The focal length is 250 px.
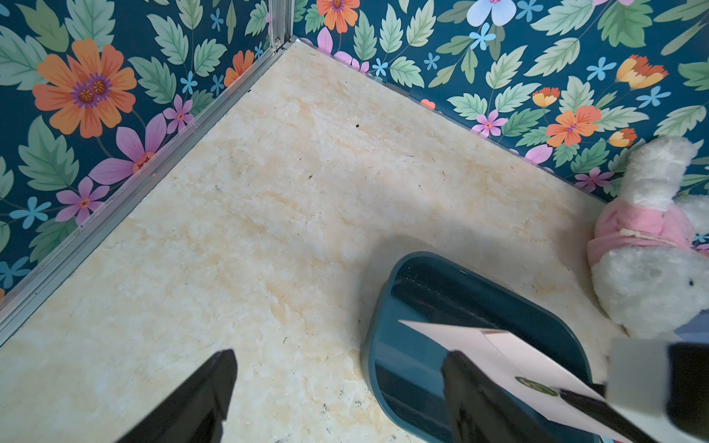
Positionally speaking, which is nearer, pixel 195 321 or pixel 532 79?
pixel 195 321

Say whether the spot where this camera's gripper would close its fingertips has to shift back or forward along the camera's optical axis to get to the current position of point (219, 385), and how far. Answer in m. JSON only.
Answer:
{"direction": "back", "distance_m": 0.018}

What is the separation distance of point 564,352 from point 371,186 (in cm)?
30.7

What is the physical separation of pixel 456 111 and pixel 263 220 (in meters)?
0.45

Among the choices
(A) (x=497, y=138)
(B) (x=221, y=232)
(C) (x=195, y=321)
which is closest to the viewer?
(C) (x=195, y=321)

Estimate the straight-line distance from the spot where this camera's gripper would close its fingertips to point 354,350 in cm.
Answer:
21.1

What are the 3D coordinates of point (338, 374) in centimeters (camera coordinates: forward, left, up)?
(27.3, 0.6, -15.7)

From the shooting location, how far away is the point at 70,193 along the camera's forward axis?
279 millimetres

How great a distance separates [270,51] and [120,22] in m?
0.29

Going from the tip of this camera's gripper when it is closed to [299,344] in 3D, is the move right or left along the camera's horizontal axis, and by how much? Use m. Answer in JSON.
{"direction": "left", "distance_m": 0.050}

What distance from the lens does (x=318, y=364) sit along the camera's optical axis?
0.894ft

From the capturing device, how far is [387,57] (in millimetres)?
487

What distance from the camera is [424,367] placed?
0.961 feet

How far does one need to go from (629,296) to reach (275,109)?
0.59 m

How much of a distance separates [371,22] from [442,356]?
20.69 inches

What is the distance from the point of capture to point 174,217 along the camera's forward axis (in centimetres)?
30.9

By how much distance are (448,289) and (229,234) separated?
11.42 inches

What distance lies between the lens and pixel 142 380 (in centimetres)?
23.6

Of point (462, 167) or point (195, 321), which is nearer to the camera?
point (195, 321)

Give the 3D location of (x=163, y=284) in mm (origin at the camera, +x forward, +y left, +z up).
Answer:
(275, 200, -64)

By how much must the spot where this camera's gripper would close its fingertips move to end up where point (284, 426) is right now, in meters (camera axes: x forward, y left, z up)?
(0.149, 0.059, -0.138)

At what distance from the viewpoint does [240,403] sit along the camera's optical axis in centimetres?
24.4

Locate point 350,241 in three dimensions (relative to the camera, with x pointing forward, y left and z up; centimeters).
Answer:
(34.4, -0.9, -2.5)

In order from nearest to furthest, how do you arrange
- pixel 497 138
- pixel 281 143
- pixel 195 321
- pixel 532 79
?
pixel 195 321 → pixel 281 143 → pixel 532 79 → pixel 497 138

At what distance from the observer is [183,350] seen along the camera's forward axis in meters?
0.25

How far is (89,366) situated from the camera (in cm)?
23.2

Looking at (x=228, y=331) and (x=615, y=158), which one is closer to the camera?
(x=228, y=331)
